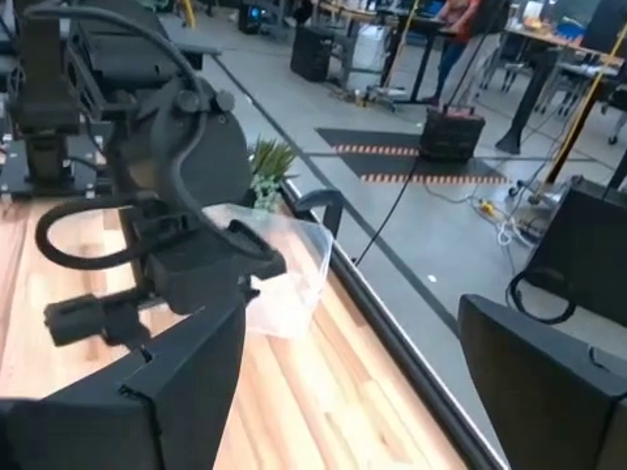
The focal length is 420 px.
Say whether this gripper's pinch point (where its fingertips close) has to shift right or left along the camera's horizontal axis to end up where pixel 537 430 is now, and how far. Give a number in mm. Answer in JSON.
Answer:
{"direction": "right", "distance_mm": 28}

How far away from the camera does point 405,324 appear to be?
1781 millimetres

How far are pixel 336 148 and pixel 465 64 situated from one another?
5.400 ft

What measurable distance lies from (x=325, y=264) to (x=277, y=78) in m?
4.68

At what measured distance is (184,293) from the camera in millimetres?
272

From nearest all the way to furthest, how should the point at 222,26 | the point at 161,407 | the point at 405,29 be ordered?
the point at 161,407 < the point at 405,29 < the point at 222,26

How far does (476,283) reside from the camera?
213.9 cm

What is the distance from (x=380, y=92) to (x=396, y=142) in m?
1.15

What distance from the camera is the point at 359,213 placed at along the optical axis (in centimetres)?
253.3

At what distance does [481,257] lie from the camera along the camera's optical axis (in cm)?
236.3

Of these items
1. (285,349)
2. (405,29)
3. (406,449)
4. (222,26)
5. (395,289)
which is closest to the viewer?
(406,449)

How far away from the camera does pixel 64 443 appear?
4.1 cm

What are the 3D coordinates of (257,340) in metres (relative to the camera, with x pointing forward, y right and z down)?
(0.478, -0.062, 0.119)

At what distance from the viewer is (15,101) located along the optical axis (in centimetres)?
54.0

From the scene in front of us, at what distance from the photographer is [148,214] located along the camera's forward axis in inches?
11.42

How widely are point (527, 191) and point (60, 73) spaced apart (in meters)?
3.20

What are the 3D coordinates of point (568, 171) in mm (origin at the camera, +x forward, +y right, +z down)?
(3440, 2104, -521)

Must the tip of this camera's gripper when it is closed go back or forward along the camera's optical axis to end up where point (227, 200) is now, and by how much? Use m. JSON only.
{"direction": "forward", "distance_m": 0.153}

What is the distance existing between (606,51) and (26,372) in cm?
302.5

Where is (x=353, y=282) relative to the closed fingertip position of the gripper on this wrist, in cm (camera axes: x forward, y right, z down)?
(46.7, 4.3, 4.6)

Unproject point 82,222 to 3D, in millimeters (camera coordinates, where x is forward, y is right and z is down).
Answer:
(597, -325, -17)

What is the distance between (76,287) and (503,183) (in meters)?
3.48

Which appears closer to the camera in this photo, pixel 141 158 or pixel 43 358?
pixel 141 158

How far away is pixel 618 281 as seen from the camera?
2.02 meters

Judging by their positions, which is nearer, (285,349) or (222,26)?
(285,349)

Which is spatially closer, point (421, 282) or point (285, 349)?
point (285, 349)

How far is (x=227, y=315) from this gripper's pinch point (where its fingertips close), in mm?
35
